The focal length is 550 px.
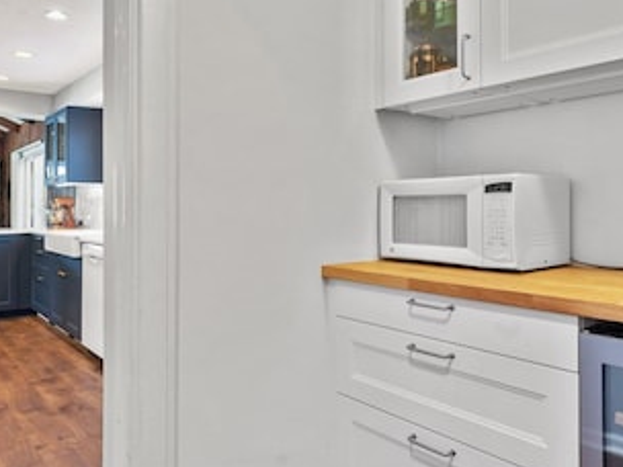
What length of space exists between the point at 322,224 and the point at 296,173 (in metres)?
0.19

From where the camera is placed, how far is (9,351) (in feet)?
13.3

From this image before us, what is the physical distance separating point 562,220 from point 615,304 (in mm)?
667

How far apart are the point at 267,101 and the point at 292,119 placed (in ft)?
0.35

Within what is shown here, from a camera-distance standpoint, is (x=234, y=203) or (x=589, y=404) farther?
(x=234, y=203)

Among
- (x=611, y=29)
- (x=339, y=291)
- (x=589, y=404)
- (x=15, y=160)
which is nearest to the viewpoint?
(x=589, y=404)

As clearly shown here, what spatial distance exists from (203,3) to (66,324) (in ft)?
11.6

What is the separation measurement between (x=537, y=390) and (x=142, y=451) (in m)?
0.91

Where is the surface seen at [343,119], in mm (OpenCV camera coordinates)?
(101, -384, 1829)

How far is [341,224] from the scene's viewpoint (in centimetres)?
183

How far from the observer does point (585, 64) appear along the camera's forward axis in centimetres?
146

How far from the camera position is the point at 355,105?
186 centimetres

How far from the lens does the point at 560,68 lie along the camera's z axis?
4.95 feet

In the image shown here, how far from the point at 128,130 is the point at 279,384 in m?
0.87

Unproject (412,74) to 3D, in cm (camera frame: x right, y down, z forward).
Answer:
(34, -54, 186)

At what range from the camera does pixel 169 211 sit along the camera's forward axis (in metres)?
1.34

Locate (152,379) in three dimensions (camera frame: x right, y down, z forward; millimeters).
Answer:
(-384, 347, 1323)

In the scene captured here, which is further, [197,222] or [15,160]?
[15,160]

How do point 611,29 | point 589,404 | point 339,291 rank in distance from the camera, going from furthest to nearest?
point 339,291, point 611,29, point 589,404

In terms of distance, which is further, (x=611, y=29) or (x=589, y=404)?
(x=611, y=29)

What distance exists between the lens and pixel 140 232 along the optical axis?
1.29 metres

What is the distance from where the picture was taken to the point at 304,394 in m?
1.75

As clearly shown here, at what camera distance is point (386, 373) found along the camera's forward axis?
5.27ft
